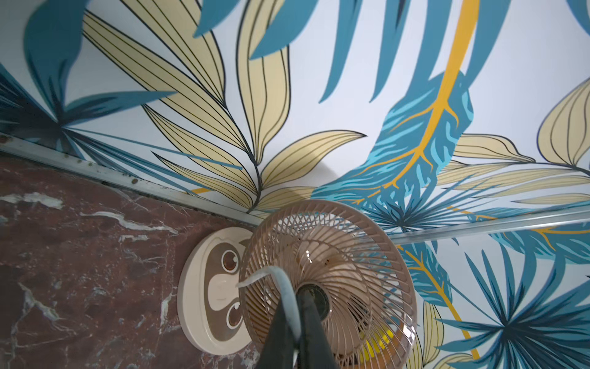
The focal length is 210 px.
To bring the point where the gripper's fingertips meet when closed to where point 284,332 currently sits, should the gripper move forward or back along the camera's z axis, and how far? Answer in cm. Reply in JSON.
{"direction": "back", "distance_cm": 2.6}

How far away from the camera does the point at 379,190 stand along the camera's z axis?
451 millimetres

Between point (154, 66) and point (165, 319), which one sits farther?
point (165, 319)

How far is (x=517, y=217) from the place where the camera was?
60.5 cm

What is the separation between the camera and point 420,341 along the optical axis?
663 millimetres

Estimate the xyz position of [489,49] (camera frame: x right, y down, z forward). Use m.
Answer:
(0.179, -0.115, 0.189)

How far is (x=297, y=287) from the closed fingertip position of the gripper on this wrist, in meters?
0.199

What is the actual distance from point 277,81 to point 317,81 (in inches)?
1.61

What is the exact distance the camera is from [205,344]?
34.9cm

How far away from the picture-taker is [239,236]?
0.455 meters

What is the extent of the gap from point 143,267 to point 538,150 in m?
0.656

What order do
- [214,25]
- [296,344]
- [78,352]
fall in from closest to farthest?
[296,344] < [214,25] < [78,352]

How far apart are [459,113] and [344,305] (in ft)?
0.900

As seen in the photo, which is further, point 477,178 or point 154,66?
point 477,178

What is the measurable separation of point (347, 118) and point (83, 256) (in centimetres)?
38.7

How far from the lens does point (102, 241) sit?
293 millimetres

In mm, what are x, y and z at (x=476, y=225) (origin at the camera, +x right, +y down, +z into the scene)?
(583, 125, 660)

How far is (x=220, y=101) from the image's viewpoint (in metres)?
0.228

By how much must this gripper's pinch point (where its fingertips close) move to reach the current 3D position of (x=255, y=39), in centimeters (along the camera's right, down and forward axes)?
(-3.3, -16.4, 7.9)

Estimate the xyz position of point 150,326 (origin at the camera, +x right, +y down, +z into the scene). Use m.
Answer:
(-0.218, 0.202, 0.312)

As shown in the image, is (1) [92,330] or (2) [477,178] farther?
(2) [477,178]

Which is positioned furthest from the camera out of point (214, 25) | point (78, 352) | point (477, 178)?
point (477, 178)

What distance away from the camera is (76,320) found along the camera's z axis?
0.256 meters

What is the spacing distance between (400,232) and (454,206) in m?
0.256

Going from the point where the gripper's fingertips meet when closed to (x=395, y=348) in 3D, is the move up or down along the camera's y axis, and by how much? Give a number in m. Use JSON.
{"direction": "down", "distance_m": 0.137}

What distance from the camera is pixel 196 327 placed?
34.4cm

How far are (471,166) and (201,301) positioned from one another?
0.532m
